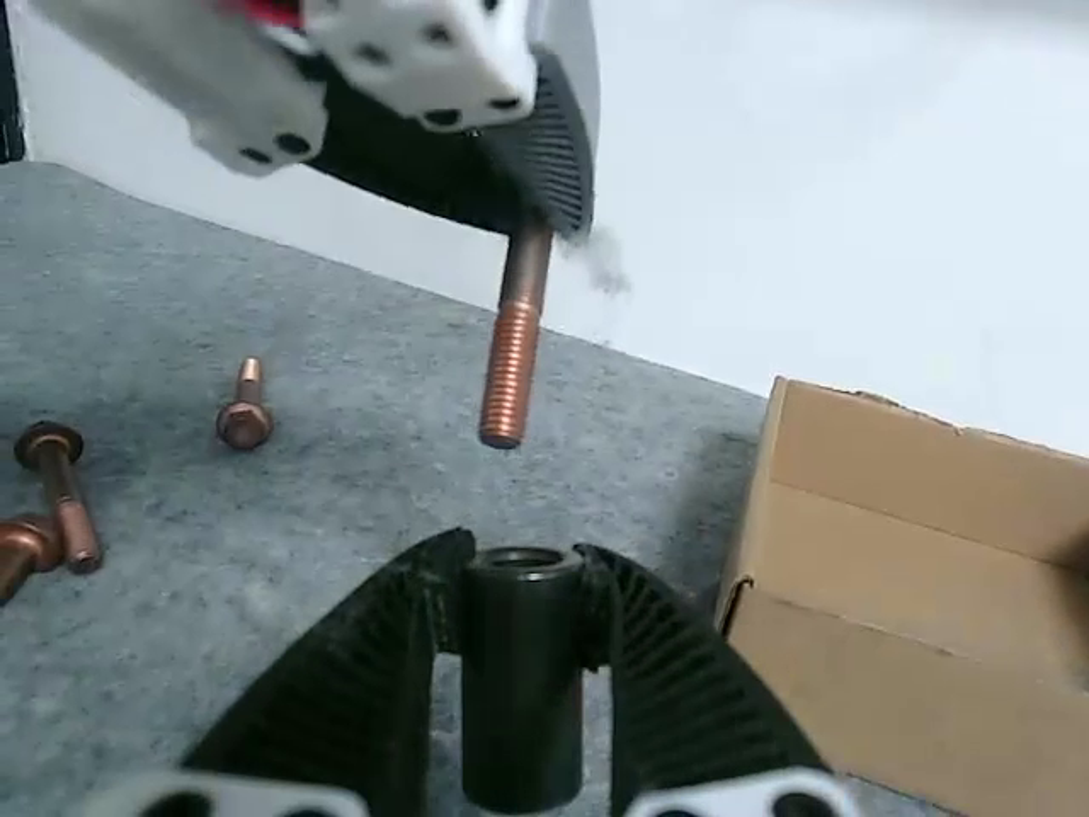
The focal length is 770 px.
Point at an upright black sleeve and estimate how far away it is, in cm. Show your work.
Position in the image: (518, 673)
Edge pixels: (461, 680), (582, 681)
Apparent size = sqrt((582 - 461)^2 + (681 - 680)^2) = 121 px
Real size: about 1.8 cm
Depth = focal length * real size / apparent size = 770 * 1.8 / 121 = 11.5 cm
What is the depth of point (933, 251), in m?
0.377
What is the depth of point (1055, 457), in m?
0.303
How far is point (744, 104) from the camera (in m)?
0.391
